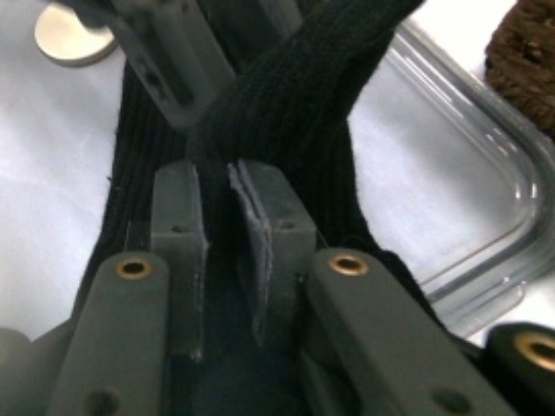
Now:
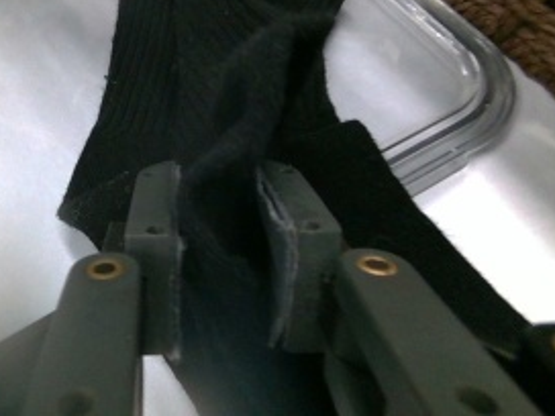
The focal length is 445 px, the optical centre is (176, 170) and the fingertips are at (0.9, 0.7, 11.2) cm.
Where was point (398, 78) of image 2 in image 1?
[444, 186]
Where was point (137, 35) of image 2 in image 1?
[144, 132]
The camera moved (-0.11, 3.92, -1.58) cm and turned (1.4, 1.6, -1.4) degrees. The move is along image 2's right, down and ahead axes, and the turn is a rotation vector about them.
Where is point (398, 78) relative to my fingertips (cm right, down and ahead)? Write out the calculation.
Same point in image 1: (444, 186)
Lens distortion: small
Corrected for the turn = (444, 186) rotated by (-1.4, -1.6, 1.4) degrees = (427, 203)
Shift in y = 203 − 78 = 125 px
Pixels from centre = 203 − 170 = 33 px
Depth = (focal length × move down − pixels from centre × move ahead) / shift = (445 × 3.92 − 33 × (-1.58)) / 125 = (1744.4 − (-52.14)) / 125 = 1796.54 / 125 = 14.4 cm
Right of the camera = (x − centre x) × depth / focal length = (398 − 176) × 14.4 / 445 = 7.2 cm
Down from the camera = (y − centre y) × depth / focal length = (78 − 170) × 14.4 / 445 = -3.0 cm
From the fingertips = (right, down, depth) − fingertips = (7.2, -3.0, 14.4) − (0.9, 0.7, 11.2) = (6.3, -3.7, 3.2) cm
Between the fingers? no
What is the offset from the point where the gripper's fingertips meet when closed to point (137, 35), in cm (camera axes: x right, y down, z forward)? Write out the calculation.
Same point in image 1: (144, 132)
Lens distortion: small
Corrected for the turn = (144, 132) rotated by (-1.4, -1.6, 1.4) degrees = (132, 142)
Shift in y = 142 − 35 = 107 px
Pixels from centre = 142 − 170 = -28 px
Depth = (focal length × move down − pixels from centre × move ahead) / shift = (445 × 3.92 − (-28) × (-1.58)) / 107 = (1744.4 − 44.24) / 107 = 1700.16 / 107 = 15.9 cm
Right of the camera = (x − centre x) × depth / focal length = (137 − 176) × 15.9 / 445 = -1.4 cm
Down from the camera = (y − centre y) × depth / focal length = (35 − 170) × 15.9 / 445 = -4.8 cm
From the fingertips = (right, down, depth) − fingertips = (-1.4, -4.8, 15.9) − (0.9, 0.7, 11.2) = (-2.3, -5.5, 4.7) cm
Between the fingers? no
